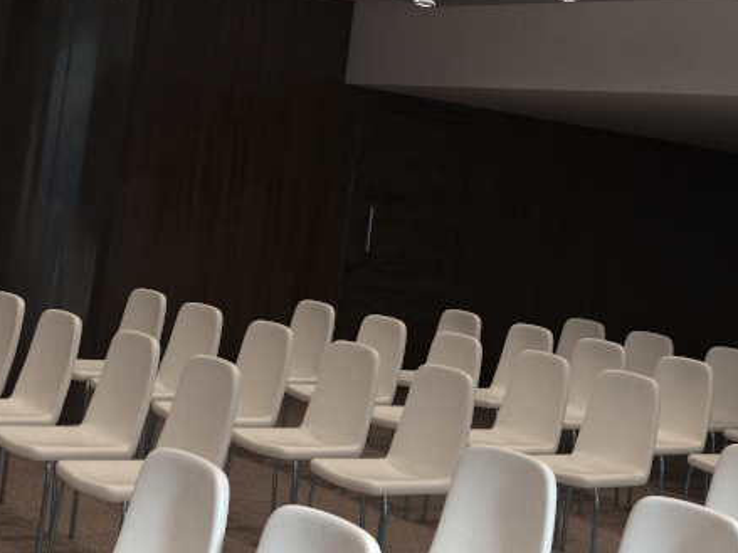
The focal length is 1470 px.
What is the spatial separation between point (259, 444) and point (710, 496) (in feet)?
6.63

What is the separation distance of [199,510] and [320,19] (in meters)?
8.69

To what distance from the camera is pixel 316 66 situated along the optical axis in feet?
39.2

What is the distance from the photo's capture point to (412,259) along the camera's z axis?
1293 cm

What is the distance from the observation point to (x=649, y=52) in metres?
9.76

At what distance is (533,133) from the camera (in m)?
13.7

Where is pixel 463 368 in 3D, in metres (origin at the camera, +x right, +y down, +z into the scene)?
(0.49, 0.47, 8.06)

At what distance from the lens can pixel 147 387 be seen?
19.6 ft

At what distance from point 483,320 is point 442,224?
1.00 metres

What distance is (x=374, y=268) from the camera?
12664 mm

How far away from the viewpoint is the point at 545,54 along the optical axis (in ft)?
34.3

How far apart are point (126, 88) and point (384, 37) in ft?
11.1

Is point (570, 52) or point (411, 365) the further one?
point (411, 365)

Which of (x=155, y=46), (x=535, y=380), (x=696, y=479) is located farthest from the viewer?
(x=155, y=46)

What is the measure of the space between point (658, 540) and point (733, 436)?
5.13 m

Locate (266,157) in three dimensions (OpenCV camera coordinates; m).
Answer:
(-0.82, -0.95, 11.74)

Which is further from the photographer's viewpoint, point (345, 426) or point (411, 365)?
point (411, 365)

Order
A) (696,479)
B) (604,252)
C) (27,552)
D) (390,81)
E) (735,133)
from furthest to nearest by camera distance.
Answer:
(604,252)
(735,133)
(390,81)
(696,479)
(27,552)

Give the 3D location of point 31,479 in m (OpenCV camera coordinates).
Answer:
(-1.65, 0.98, 7.31)

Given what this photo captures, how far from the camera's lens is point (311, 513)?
10.8 ft

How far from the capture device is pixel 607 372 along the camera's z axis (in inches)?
287

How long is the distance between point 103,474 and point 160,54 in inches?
238

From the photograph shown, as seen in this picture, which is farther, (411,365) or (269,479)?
(411,365)
